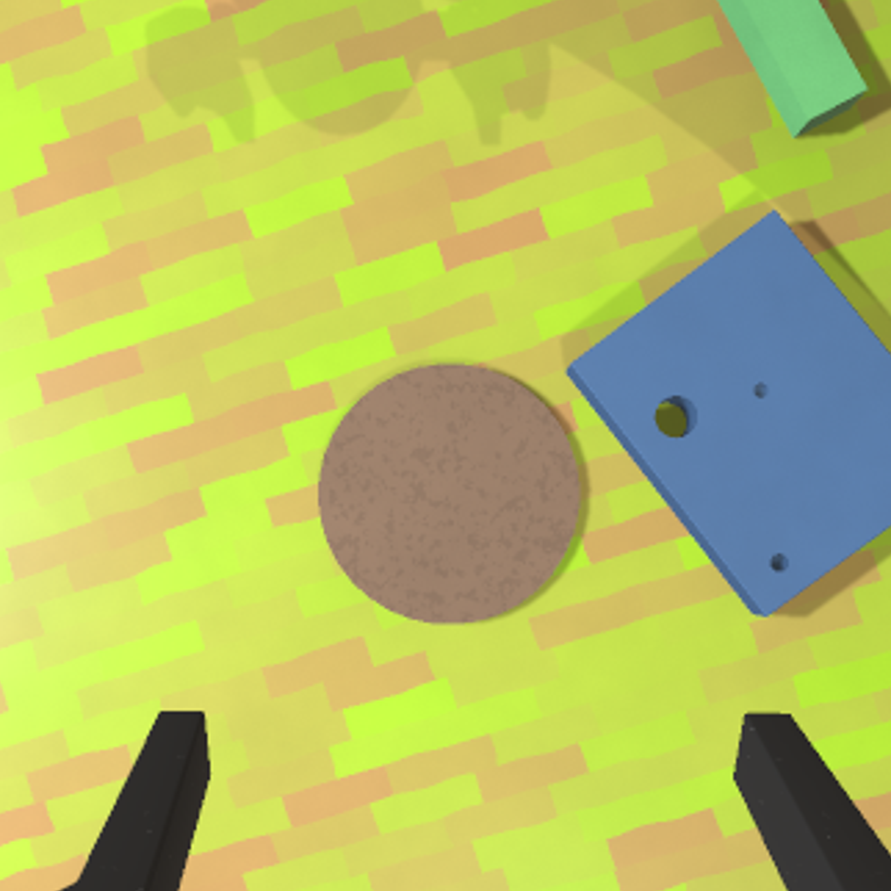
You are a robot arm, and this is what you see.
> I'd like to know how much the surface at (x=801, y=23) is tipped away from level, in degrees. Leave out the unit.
0
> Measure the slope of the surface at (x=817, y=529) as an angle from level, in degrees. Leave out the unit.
0
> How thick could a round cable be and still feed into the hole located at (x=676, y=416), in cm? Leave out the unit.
1.5
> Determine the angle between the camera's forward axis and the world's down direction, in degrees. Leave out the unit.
6
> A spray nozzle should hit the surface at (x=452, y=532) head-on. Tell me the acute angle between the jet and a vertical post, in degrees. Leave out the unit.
0
